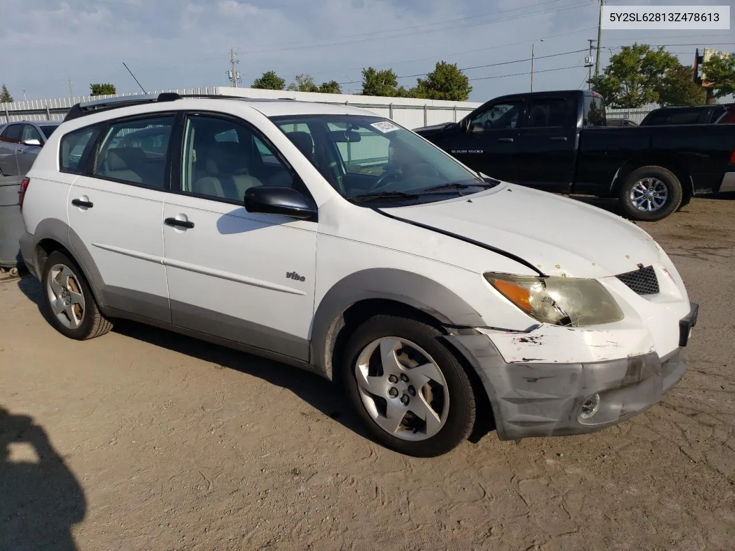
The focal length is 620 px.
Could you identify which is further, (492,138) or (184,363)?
(492,138)

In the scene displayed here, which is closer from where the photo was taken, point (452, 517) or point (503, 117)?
point (452, 517)

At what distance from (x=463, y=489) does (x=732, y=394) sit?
1.92 metres

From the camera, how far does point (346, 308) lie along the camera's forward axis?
3.16 metres

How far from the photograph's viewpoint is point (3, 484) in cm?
305

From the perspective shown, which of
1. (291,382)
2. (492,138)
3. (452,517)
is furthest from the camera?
(492,138)

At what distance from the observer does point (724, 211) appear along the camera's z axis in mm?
10719

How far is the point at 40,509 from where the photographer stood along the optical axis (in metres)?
2.84

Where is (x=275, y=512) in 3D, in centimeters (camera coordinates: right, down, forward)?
(-42, 107, 279)

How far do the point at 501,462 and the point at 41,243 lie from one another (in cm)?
379

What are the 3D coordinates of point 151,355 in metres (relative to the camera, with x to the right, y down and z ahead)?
(-1.60, 0.60, 4.59)

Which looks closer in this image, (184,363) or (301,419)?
(301,419)

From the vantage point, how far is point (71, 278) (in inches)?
185

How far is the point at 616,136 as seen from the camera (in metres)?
9.12

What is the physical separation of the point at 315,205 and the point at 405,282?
2.34ft

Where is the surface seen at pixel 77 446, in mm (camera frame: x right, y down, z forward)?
(-1582, 934, 3363)

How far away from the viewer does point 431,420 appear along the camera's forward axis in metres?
3.00

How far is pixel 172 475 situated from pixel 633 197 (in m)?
8.36

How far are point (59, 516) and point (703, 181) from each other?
29.8 feet

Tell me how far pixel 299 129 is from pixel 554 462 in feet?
7.69

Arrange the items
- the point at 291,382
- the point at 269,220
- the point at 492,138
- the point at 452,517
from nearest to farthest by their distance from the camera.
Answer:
the point at 452,517
the point at 269,220
the point at 291,382
the point at 492,138

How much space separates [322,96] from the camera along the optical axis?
2100 centimetres

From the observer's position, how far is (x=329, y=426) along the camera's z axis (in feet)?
11.5
